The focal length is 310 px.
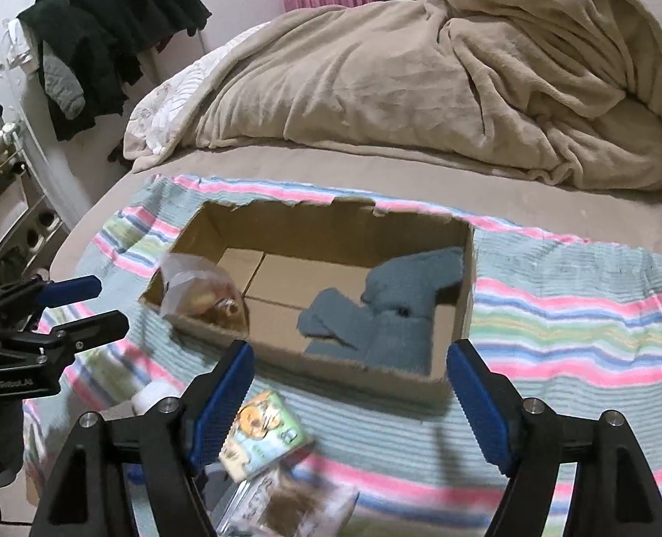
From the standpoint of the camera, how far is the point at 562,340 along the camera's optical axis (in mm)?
194

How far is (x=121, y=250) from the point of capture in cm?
39.3

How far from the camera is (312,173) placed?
0.458 metres

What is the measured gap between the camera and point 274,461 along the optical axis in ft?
0.581

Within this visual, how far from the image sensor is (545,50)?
0.257 metres

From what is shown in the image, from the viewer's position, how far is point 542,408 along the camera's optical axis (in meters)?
0.064

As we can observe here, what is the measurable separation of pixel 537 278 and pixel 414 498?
0.225m

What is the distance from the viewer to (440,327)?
8.98 inches

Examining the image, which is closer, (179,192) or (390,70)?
(390,70)

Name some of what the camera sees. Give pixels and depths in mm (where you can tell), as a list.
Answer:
- striped towel [579, 323]: 202 mm
- cartoon snack packet [266, 432]: 182 mm
- open cardboard box [369, 377]: 170 mm
- crumpled beige blanket [455, 73]: 346 mm
- clear plastic bag [201, 288]

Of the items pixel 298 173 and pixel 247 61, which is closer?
pixel 298 173

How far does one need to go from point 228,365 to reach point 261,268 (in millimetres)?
218

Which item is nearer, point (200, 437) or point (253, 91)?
point (200, 437)

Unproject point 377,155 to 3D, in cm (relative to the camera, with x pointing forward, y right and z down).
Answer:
(45.6, 7.2, -17.8)

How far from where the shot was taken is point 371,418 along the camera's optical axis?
19.8 cm

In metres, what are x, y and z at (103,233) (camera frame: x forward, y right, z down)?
(0.388, -0.364, -0.052)

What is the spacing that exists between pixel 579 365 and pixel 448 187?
0.946 feet

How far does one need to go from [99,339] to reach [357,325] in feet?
0.593
